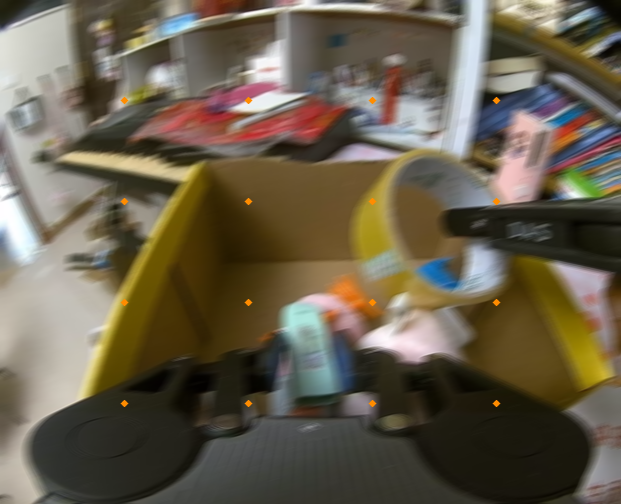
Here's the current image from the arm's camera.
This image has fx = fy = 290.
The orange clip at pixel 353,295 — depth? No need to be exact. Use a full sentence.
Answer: From where the picture was taken, the orange clip at pixel 353,295 is about 22 centimeters away.
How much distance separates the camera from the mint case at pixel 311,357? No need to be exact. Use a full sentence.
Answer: The mint case at pixel 311,357 sits 13 centimeters from the camera.
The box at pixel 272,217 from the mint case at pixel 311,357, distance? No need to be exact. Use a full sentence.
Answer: The box at pixel 272,217 and the mint case at pixel 311,357 are 16 centimeters apart.
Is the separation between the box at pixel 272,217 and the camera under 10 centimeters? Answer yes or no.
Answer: No
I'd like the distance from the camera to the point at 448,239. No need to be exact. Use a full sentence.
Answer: The camera sees the point at 448,239 at a depth of 27 centimeters.
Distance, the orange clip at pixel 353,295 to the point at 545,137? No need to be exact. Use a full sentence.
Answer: Between the orange clip at pixel 353,295 and the point at 545,137, the distance is 39 centimeters.
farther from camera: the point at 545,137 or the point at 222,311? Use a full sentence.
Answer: Of the point at 545,137 and the point at 222,311, the more remote from the camera is the point at 545,137.
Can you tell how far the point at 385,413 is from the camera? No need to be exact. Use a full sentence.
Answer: From the lens, the point at 385,413 is about 6 centimeters away.
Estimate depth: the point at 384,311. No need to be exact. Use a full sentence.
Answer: From the lens, the point at 384,311 is about 25 centimeters away.
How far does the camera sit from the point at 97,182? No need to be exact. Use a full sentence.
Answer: Relative to the camera, the point at 97,182 sits at a depth of 182 centimeters.
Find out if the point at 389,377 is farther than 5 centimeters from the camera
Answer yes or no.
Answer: Yes
